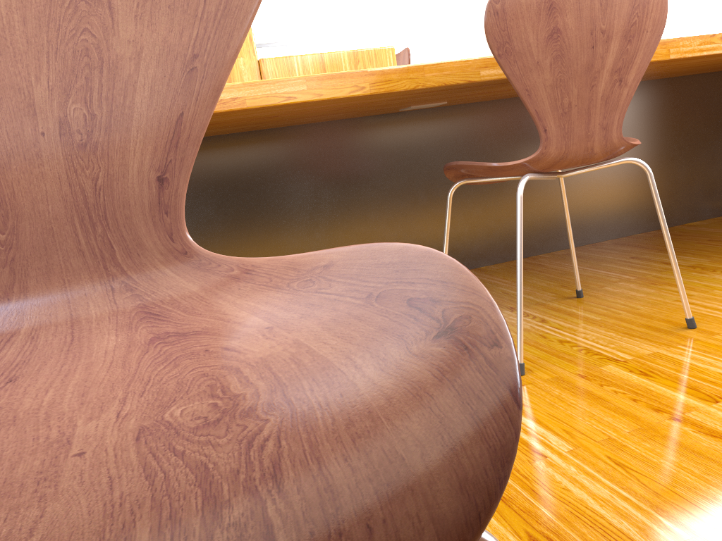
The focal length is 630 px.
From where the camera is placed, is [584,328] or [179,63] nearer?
[179,63]

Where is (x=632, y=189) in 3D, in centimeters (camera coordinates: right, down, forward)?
(101, -30, 233)

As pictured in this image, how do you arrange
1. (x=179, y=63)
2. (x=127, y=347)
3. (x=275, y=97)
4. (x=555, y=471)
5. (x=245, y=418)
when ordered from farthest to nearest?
(x=275, y=97) > (x=555, y=471) > (x=179, y=63) > (x=127, y=347) > (x=245, y=418)

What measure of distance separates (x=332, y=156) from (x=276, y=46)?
4.98 m

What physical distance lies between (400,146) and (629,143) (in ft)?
2.95

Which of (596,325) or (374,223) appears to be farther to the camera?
(374,223)

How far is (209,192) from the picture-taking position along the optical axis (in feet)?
6.09

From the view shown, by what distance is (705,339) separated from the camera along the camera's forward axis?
1.22 metres

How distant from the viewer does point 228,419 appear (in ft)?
0.69

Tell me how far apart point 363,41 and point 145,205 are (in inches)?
268

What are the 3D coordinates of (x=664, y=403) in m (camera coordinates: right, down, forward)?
(0.48, 0.21, 0.98)

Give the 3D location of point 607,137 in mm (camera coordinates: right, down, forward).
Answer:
(477, -257, 1210)

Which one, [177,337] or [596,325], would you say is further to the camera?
[596,325]

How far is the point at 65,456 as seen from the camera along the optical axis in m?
0.21

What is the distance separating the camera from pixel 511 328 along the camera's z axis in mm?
1459

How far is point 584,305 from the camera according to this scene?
156 centimetres

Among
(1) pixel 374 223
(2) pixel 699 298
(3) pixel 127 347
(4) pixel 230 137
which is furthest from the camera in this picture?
(1) pixel 374 223

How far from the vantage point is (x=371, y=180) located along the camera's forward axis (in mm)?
2008

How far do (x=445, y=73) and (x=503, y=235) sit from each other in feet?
3.33

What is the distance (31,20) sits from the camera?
0.38 m

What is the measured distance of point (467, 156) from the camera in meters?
2.10

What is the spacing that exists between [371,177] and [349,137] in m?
0.15

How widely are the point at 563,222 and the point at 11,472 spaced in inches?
87.8
